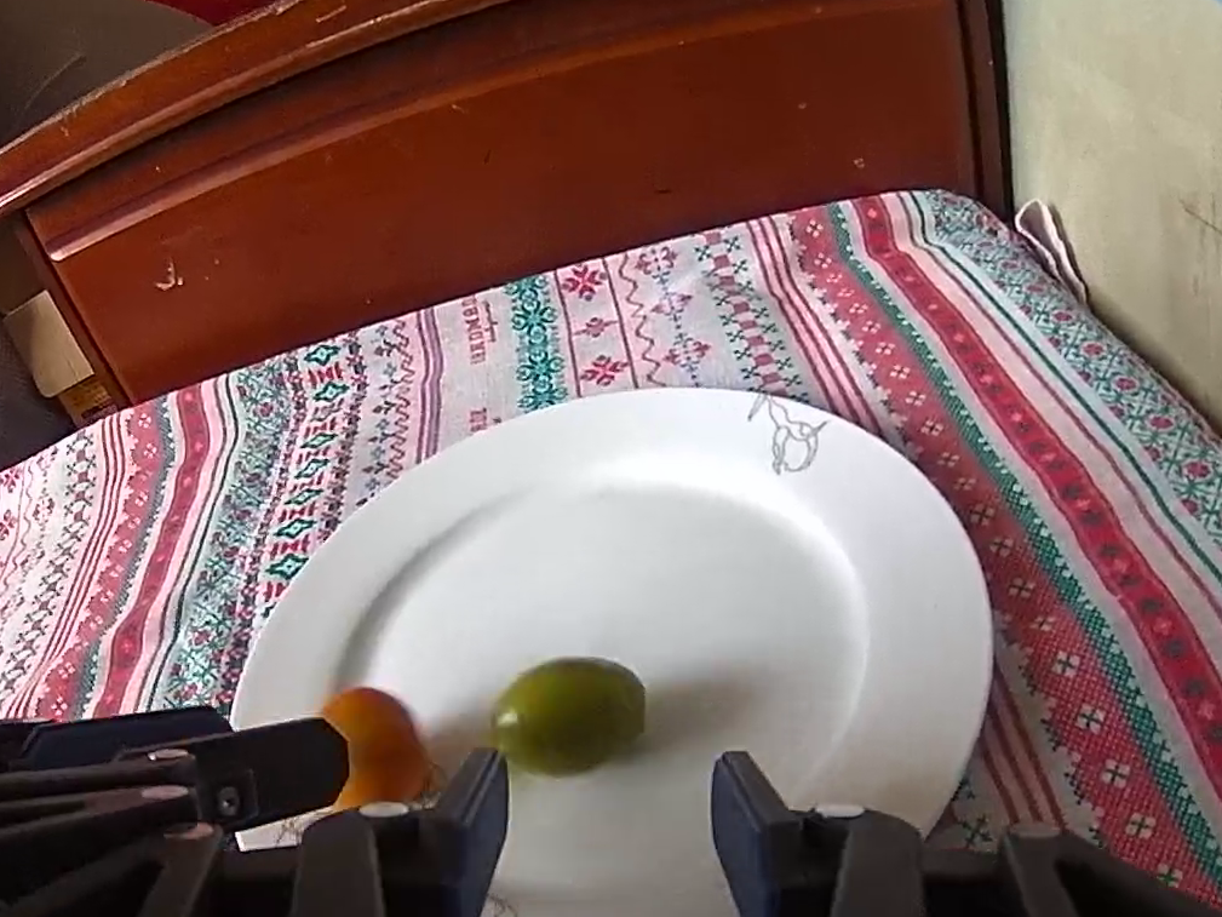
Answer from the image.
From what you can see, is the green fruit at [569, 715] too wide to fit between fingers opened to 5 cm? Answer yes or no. No
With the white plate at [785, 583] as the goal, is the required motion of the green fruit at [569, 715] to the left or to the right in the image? Right
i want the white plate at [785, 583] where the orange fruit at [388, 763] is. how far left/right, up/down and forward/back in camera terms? Left: 9.9 cm, down: 4.1 cm and back: 3.4 cm
